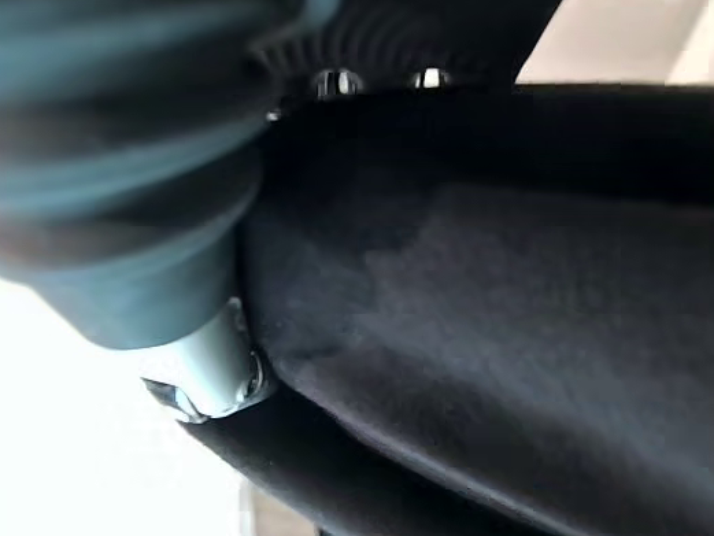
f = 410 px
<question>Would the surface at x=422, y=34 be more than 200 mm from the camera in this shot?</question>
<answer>No</answer>
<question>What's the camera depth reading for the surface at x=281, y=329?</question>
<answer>~81 mm</answer>
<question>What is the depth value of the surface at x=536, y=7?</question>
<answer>~79 mm</answer>
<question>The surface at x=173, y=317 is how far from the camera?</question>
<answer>~81 mm</answer>
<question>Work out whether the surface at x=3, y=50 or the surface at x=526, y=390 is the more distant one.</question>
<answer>The surface at x=526, y=390</answer>
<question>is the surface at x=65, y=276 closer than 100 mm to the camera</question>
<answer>Yes</answer>
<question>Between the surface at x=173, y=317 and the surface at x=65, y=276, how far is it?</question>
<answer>~20 mm</answer>
